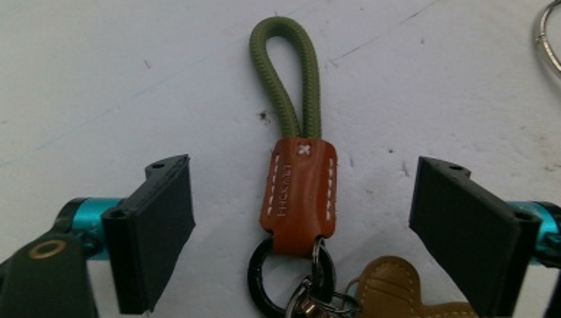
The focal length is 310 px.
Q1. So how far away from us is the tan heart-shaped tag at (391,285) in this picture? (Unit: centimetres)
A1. approx. 9.7 cm

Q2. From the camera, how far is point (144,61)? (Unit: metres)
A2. approx. 0.137 m

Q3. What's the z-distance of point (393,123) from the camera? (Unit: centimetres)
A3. approx. 13.1 cm

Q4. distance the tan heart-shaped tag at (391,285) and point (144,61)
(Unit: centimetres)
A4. approx. 13.2 cm

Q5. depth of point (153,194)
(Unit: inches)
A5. approx. 2.8 in

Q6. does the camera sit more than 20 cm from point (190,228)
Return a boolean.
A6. false

